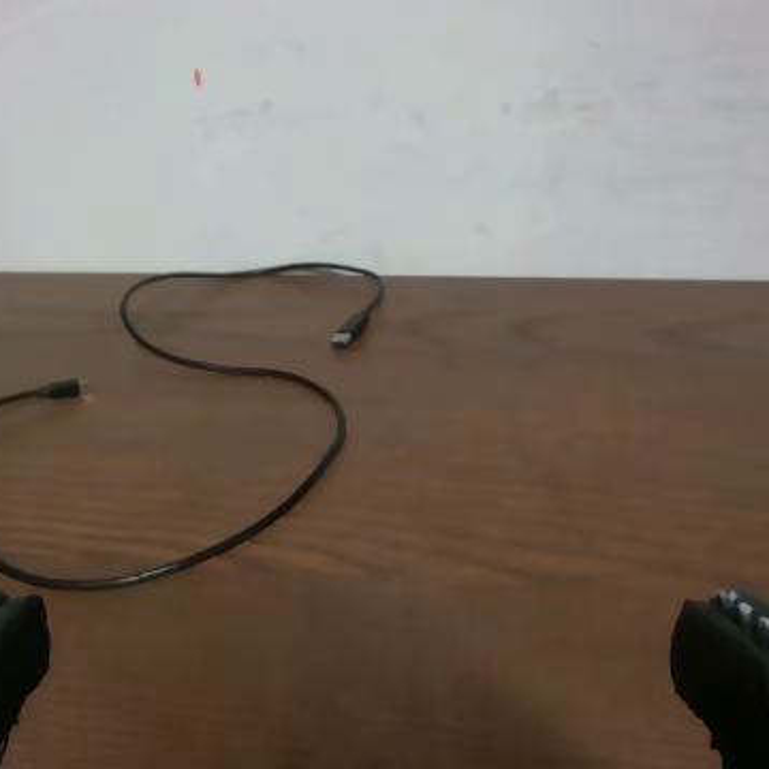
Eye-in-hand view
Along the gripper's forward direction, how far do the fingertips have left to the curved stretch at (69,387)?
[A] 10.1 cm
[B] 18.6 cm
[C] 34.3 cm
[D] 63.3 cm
[C] 34.3 cm
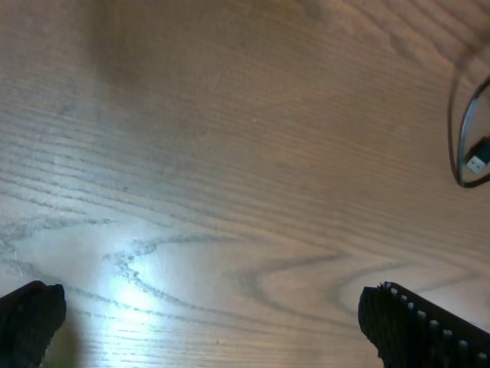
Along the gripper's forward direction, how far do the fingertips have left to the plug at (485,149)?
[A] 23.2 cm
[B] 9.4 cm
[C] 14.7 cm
[A] 23.2 cm
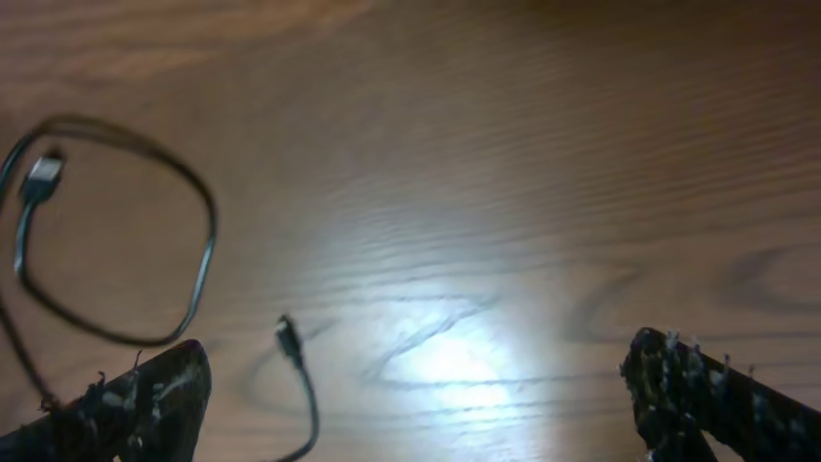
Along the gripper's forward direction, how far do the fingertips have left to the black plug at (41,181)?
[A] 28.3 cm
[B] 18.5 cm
[B] 18.5 cm
